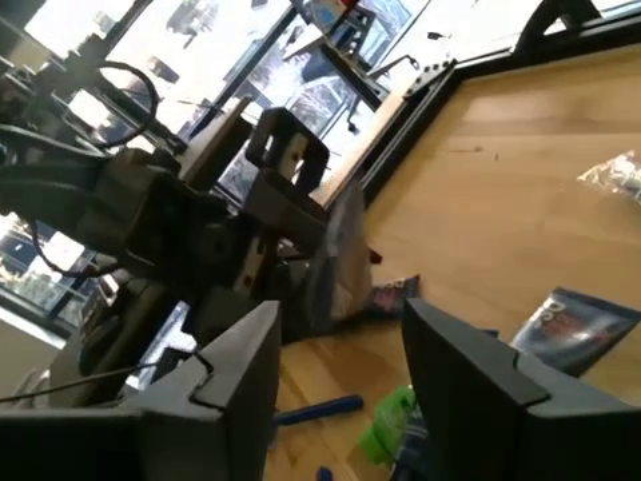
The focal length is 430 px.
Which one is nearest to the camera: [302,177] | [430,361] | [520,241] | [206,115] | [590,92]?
[430,361]

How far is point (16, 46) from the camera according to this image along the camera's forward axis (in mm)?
2637

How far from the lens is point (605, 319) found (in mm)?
209

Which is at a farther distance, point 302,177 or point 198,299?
point 302,177

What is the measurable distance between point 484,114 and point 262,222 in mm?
334

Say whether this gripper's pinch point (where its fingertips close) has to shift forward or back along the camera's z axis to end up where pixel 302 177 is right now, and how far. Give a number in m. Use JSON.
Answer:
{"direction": "forward", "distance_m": 0.180}

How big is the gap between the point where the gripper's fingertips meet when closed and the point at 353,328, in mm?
303

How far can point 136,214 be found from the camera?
0.214 m

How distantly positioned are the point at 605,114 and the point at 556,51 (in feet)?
0.390

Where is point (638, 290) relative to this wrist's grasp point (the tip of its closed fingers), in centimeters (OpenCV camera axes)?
(16.6, 0.9, 13.0)

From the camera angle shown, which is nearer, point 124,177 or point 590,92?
point 124,177

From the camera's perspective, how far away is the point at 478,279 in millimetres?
330

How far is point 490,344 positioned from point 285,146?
20.7 cm

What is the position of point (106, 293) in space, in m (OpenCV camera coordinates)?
(-0.513, 0.126, 1.020)

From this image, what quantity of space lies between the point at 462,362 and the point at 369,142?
0.559 m

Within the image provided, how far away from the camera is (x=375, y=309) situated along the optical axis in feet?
1.293

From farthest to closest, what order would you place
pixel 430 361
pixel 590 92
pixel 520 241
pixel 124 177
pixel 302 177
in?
pixel 590 92
pixel 520 241
pixel 302 177
pixel 124 177
pixel 430 361

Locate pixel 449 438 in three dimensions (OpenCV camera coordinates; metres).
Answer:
(0.024, 0.037, 0.082)

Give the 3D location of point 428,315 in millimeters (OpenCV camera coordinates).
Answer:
(23, 16, 94)

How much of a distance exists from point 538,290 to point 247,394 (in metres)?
0.266

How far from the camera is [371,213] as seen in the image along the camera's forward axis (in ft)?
1.682

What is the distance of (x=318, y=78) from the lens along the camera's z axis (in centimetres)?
307.3

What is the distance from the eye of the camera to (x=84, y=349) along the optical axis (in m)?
0.798

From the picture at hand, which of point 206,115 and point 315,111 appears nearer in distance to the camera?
point 206,115

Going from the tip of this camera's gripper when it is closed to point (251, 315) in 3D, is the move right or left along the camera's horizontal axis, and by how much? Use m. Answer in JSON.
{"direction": "left", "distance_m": 0.022}

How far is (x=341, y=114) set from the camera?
3.363m

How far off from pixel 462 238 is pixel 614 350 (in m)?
0.157
